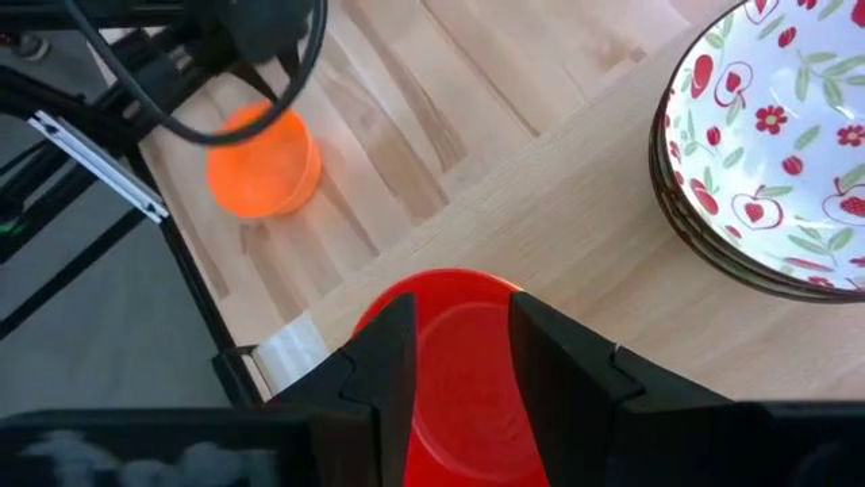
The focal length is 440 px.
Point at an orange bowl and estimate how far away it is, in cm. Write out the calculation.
Location: (265, 169)
Endpoints: (214, 198), (316, 148)
Size in pixels = sqrt((316 - 214)^2 + (198 - 148)^2) = 114 px
True size: about 11.6 cm
Depth = focal length * true size / size in pixels = 440 * 11.6 / 114 = 44.8 cm
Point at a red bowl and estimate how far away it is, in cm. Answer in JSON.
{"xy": [473, 451], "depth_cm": 22.6}
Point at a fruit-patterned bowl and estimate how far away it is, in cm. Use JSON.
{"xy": [764, 112], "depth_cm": 19.7}
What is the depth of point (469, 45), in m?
0.441
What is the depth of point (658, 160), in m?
0.181
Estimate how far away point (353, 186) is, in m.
0.455
